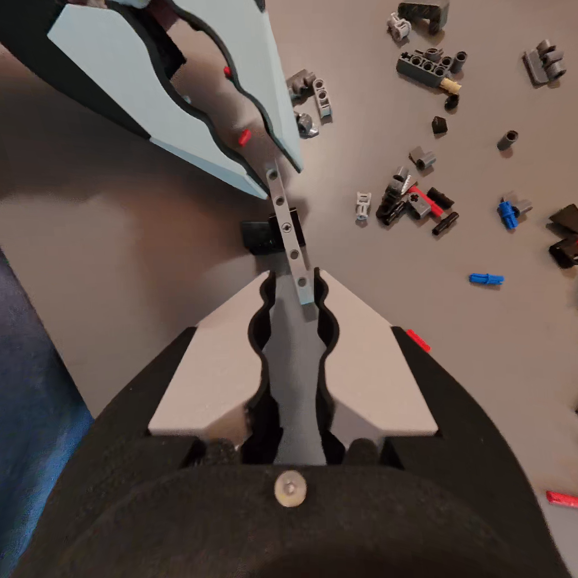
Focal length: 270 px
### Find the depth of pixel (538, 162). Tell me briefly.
Roughly 0.163 metres from the viewpoint.

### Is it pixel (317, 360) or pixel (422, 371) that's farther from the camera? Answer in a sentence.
Pixel (317, 360) is farther.

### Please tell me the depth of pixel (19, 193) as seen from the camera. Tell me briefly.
Approximately 0.202 metres.

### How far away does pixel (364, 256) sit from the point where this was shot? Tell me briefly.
Estimated at 0.167 metres.

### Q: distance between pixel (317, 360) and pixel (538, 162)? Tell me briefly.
Close to 0.176 metres.

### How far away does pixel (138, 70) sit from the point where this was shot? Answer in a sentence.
Pixel (138, 70) sits about 0.113 metres away.

